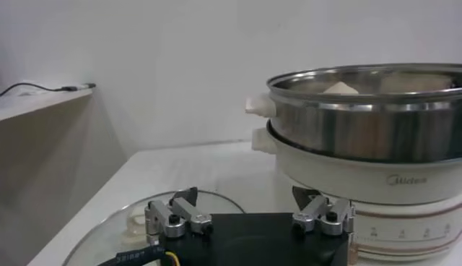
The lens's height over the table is 279 millimetres.
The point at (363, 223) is 66 millimetres above the table.
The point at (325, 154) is 151 millimetres above the table.
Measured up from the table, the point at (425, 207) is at 89 millimetres.
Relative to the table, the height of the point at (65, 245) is 0 millimetres.
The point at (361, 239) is 42 millimetres above the table.
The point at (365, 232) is 54 millimetres above the table.
